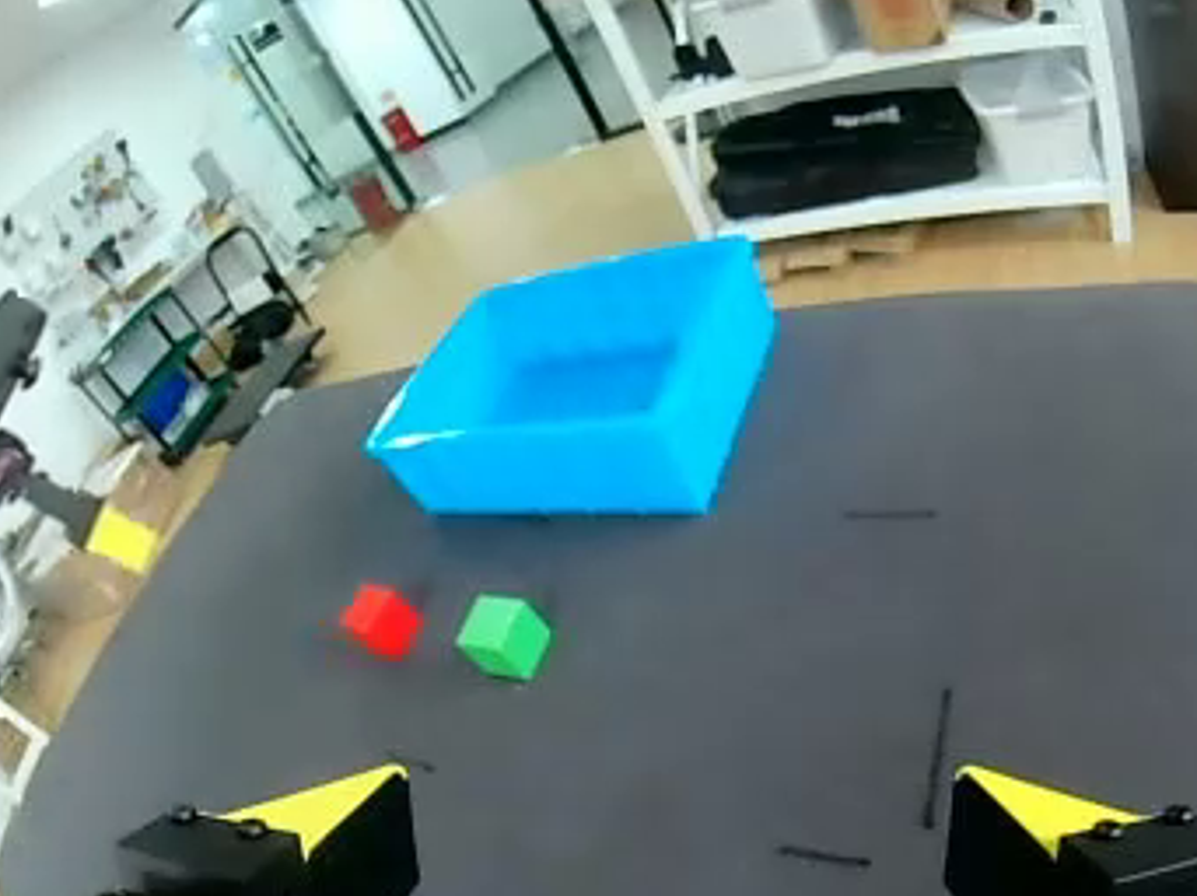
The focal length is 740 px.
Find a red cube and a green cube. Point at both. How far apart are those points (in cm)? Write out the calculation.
Red cube: at (383, 621), depth ≈ 40.0 cm
Green cube: at (509, 638), depth ≈ 35.0 cm
Gap across the image ≈ 9.2 cm
Depth gap = 40.0 − 35.0 = 5.0 cm
Distance = √(gap across the image² + depth gap²) = √(9.2² + 5.0²) = 10.5 cm
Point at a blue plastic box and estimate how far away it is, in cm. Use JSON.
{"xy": [586, 390], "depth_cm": 51.3}
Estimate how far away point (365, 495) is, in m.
0.545
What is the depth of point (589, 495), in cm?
40.5
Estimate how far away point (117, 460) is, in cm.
287.3
